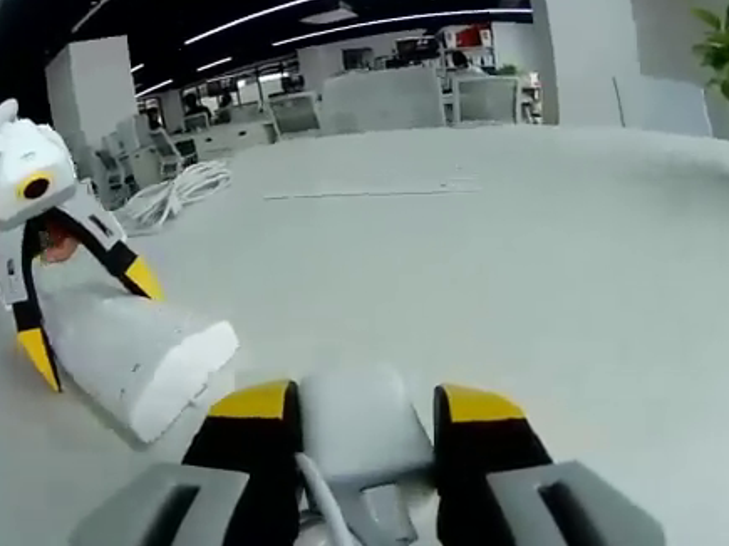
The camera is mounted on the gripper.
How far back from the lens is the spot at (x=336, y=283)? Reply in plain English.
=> 0.27 m or so.
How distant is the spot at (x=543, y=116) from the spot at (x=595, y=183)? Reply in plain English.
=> approx 2.71 m
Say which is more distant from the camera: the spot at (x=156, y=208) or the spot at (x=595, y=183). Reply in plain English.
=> I think the spot at (x=156, y=208).
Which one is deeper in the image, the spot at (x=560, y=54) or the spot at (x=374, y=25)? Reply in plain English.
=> The spot at (x=374, y=25) is farther.
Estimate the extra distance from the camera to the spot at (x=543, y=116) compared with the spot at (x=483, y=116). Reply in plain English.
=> Approximately 0.50 m.
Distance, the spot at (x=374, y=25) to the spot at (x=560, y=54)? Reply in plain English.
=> My estimate is 3.51 m.
